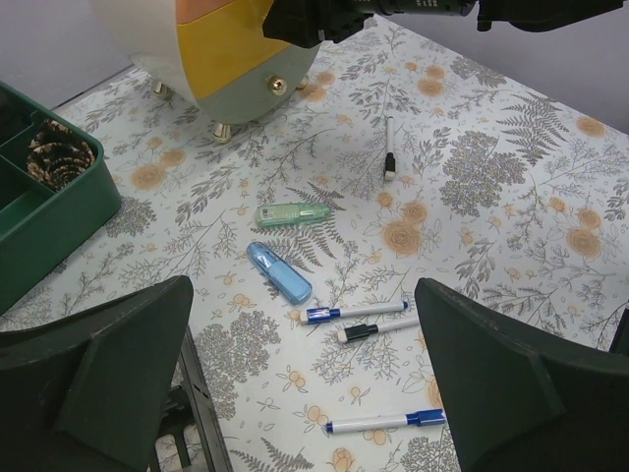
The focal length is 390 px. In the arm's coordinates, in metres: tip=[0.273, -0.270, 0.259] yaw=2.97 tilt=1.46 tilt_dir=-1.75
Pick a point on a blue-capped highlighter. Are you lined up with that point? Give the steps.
Blue-capped highlighter: pixel (273, 267)
Where the gripper would land, going straight down: (289, 404)
Offset right in the picture ≈ -0.020 m
Offset up in the picture ≈ 0.128 m
Picture right, in the arm's axes = (cos(yaw), sin(yaw)) = (cos(2.97), sin(2.97)) = (-0.985, 0.171)
Picture up, in the arm's axes = (-sin(yaw), cos(yaw)) = (-0.171, -0.985)
Move = offset right × picture right + offset up × picture up = -0.020 × (-0.985, 0.171) + 0.128 × (-0.171, -0.985) = (-0.002, -0.130) m
Goal = tip + move = (0.273, -0.270) + (-0.002, -0.130) = (0.271, -0.400) m
Distance to move = √((-0.002)² + (-0.130)²) = 0.130 m
Lined up (within 0.02 m)? 0.130 ≥ 0.02, so no
